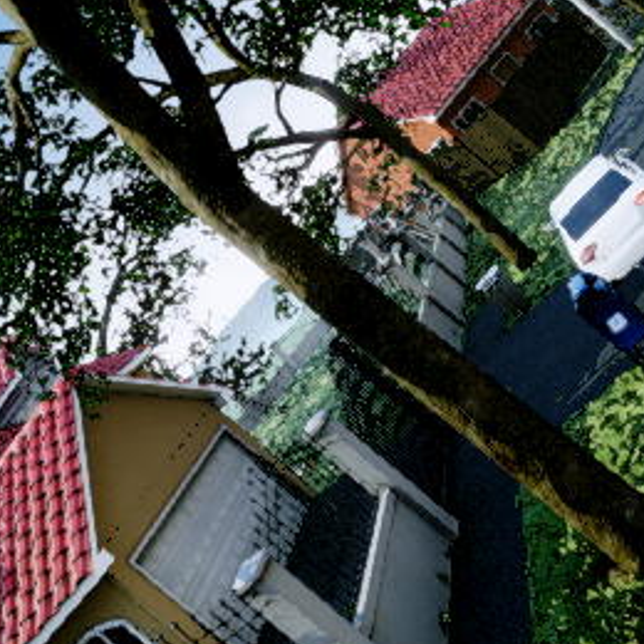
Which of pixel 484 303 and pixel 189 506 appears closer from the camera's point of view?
pixel 189 506

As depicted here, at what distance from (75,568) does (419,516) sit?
5297mm

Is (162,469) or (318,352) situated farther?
(318,352)

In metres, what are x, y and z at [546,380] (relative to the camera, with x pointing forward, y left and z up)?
(12.43, -3.39, -0.86)

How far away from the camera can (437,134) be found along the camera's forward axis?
3533 centimetres

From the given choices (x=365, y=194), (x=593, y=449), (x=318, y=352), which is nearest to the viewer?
(x=593, y=449)

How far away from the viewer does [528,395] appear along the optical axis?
495 inches

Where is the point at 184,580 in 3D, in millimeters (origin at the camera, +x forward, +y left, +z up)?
(13591, 2380, -4366)

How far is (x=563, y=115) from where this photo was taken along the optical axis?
29.7 m

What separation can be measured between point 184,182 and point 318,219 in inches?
580

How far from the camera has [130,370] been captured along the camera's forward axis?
1052 inches

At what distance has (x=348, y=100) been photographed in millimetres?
18609

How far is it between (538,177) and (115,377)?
16.7 metres

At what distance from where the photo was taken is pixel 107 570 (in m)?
12.5

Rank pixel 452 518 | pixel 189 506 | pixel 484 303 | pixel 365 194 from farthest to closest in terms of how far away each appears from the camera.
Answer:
pixel 365 194, pixel 484 303, pixel 189 506, pixel 452 518

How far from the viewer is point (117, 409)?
15.6 m

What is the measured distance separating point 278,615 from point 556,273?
34.8 ft

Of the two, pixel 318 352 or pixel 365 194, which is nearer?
pixel 365 194

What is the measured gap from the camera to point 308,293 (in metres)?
6.66

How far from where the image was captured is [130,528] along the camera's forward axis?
530 inches

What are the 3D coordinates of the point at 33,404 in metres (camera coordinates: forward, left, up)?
(23.49, 8.73, -2.44)

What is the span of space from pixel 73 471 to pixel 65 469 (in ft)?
0.75

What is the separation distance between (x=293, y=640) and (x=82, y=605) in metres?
6.24
